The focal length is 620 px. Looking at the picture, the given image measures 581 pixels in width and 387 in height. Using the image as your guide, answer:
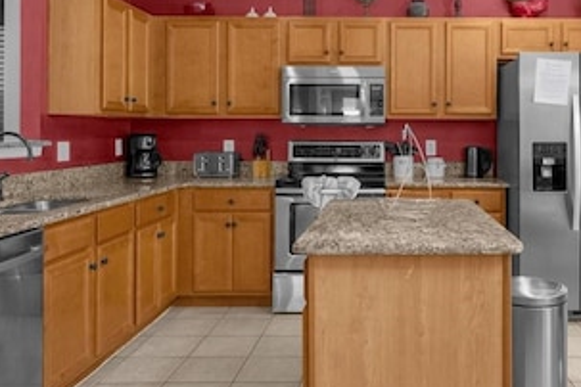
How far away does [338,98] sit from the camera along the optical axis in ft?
15.3

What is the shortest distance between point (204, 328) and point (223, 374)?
2.72ft

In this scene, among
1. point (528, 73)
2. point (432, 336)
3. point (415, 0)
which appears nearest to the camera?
point (432, 336)

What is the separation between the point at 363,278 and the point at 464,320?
35 centimetres

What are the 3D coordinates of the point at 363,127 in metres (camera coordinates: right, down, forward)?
(0.60, -0.54, 4.96)

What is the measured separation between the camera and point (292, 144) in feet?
16.3

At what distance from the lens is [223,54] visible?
4823mm

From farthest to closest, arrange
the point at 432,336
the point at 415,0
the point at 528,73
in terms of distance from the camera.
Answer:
the point at 415,0, the point at 528,73, the point at 432,336

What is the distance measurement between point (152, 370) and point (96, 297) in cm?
52

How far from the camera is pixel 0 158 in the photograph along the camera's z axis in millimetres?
3621

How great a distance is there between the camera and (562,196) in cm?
396

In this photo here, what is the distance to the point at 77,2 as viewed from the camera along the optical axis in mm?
3963

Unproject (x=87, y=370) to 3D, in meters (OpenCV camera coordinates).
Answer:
(-1.00, 0.88, 3.43)

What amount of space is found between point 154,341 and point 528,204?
8.37ft

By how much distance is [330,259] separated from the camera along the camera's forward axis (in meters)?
1.98

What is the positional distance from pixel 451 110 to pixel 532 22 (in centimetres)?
92

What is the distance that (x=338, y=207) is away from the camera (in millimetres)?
2715

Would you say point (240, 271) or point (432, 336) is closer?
point (432, 336)

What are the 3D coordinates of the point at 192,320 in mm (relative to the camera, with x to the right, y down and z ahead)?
(-638, 852, 4469)

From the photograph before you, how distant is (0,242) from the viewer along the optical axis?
8.29 ft

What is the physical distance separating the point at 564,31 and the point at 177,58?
118 inches

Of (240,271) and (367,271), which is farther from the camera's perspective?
(240,271)

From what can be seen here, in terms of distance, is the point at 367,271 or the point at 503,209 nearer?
the point at 367,271
